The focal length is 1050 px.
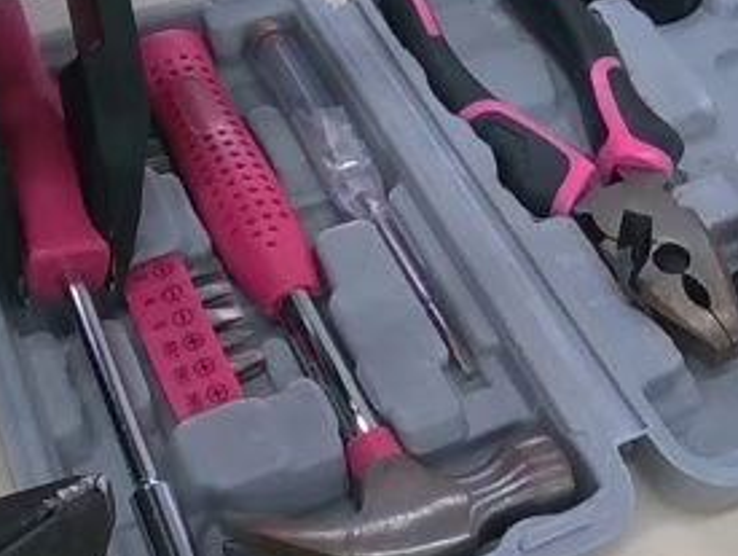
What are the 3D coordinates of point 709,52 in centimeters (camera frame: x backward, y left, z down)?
(-32.3, -10.1, -6.6)

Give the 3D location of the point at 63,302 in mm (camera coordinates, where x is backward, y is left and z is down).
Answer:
(-247, 71, 6)

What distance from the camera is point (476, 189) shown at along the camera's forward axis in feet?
0.912

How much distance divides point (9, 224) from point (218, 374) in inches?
2.29

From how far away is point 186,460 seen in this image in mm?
227

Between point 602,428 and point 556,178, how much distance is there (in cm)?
7.5

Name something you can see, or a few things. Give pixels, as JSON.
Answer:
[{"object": "thin clear screwdriver", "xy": [369, 208]}]

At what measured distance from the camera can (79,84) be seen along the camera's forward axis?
0.241 m

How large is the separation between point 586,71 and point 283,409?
0.137 m

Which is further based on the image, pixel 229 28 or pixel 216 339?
pixel 229 28

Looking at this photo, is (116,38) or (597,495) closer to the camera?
(597,495)

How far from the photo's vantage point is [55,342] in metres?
0.247

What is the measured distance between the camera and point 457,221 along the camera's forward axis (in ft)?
0.880

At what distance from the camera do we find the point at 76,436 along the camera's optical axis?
233 millimetres

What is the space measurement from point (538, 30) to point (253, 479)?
17.4 centimetres

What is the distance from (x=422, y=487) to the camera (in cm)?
22.2

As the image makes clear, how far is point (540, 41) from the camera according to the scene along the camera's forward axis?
32.7 cm
